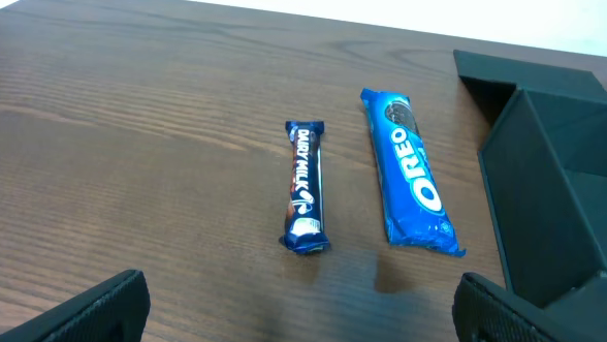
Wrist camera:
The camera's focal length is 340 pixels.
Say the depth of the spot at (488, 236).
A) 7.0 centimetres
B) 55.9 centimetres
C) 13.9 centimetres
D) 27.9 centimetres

D)

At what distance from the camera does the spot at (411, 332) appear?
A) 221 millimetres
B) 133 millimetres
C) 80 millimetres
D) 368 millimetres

A)

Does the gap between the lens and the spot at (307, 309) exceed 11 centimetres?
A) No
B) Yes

B)

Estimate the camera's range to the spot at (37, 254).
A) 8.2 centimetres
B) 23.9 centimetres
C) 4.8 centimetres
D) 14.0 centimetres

B)

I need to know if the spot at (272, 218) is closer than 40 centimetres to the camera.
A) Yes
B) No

A)

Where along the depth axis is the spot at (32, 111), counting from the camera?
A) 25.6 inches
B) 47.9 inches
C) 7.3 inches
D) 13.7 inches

D)

